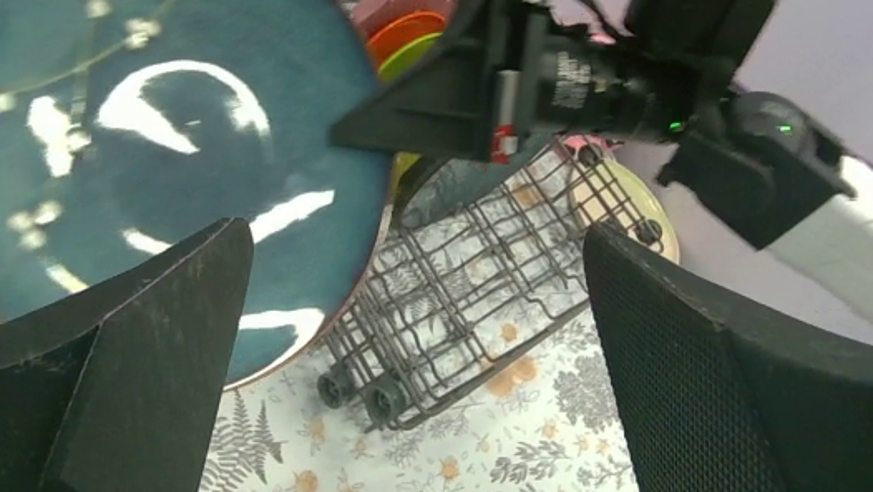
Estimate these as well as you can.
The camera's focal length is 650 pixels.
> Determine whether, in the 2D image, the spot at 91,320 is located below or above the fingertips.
Below
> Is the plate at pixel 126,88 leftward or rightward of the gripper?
Left
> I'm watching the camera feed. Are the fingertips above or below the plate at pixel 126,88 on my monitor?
Below
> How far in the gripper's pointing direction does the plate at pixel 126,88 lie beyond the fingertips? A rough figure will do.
12 centimeters
